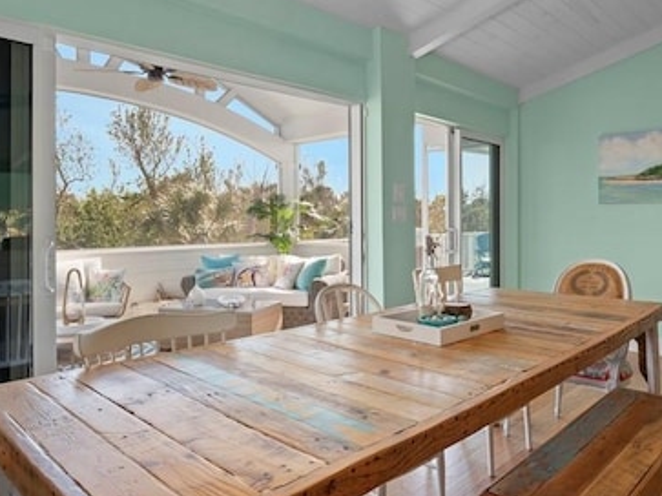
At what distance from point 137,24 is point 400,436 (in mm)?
2305

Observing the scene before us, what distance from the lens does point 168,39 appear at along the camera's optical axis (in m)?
2.57

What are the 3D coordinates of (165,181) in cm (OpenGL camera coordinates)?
(-217, 88, -687)

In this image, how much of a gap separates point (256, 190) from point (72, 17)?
211 inches

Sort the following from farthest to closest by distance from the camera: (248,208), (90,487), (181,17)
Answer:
(248,208) → (181,17) → (90,487)

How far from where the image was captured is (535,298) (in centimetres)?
247

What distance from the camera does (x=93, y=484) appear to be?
816mm

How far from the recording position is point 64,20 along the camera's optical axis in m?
2.24

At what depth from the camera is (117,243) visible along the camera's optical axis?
6462 mm

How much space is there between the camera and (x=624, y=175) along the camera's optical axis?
450 centimetres

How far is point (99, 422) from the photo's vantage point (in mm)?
1063

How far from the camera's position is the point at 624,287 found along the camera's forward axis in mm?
2768

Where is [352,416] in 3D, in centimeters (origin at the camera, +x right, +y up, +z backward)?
(5, -34, -107)

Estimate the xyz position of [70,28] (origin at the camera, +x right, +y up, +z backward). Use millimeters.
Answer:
(-1118, 946, -2253)

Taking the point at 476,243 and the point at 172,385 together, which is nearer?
the point at 172,385

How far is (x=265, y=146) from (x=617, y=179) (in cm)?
471

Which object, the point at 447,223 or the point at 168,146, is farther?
the point at 168,146

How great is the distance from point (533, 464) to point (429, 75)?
10.7 ft

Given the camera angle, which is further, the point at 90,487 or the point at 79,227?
the point at 79,227

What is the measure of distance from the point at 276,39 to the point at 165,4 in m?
0.71

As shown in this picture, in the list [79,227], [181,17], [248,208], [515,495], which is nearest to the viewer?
[515,495]

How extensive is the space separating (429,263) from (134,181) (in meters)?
4.21

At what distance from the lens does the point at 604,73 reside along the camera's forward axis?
181 inches
